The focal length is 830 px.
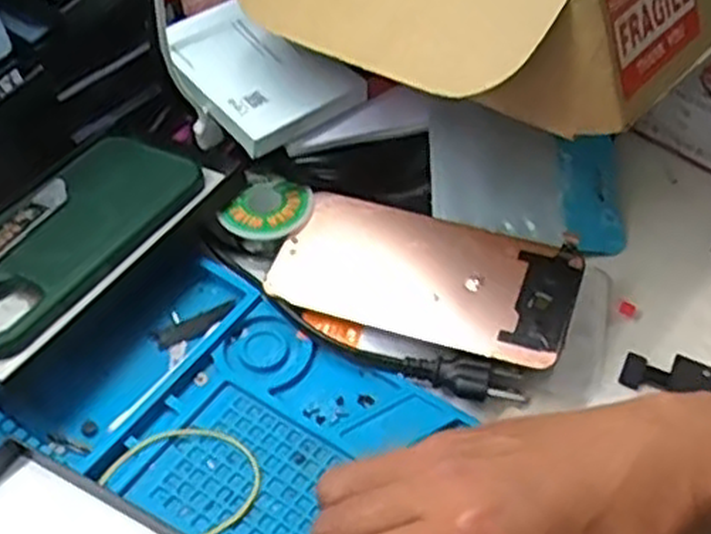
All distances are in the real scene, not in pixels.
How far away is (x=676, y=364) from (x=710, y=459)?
0.125m

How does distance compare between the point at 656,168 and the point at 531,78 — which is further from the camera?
the point at 656,168

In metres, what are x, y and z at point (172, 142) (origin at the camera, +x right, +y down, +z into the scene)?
(-0.106, -0.072, 0.499)

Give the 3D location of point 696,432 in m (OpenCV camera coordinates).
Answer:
(0.133, 0.064, 0.314)

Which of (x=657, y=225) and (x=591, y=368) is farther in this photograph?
(x=657, y=225)

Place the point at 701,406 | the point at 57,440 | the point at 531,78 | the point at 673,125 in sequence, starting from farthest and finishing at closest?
the point at 673,125, the point at 57,440, the point at 531,78, the point at 701,406

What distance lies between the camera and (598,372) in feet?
1.378

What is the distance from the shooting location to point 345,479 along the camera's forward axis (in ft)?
1.082

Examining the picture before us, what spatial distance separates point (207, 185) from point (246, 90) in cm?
5.8

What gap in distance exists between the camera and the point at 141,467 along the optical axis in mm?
396

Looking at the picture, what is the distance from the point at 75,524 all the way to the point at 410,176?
0.838 feet

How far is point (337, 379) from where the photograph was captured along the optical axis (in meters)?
0.426

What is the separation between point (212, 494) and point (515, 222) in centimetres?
21.9

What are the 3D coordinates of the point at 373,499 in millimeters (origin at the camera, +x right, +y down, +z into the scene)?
(7, 86, 310)

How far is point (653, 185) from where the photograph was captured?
0.514 metres

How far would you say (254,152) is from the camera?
44.8 centimetres

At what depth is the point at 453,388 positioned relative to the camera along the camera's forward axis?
1.330ft

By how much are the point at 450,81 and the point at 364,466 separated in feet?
0.554

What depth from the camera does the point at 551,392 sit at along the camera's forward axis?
418 millimetres

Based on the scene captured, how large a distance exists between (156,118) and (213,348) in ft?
0.520

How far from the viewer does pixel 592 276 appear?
456 mm

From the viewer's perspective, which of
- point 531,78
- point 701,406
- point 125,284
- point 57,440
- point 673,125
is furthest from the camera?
point 673,125

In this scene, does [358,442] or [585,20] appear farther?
[358,442]
